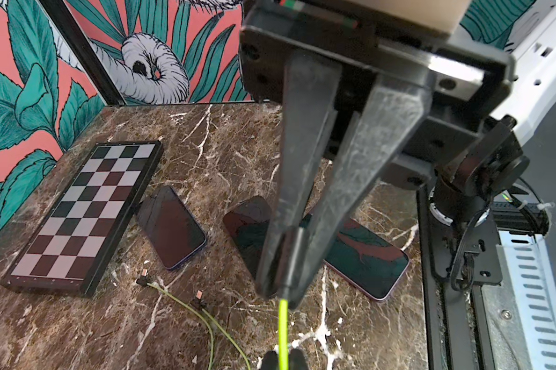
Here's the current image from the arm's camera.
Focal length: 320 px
Measure longest side of the checkerboard @ 62,261. (in centimeters) That's around 27.3 cm.
I'd like the distance from the camera to the dark phone @ 177,238. (in centimeters) Estimated at 47.7 cm.
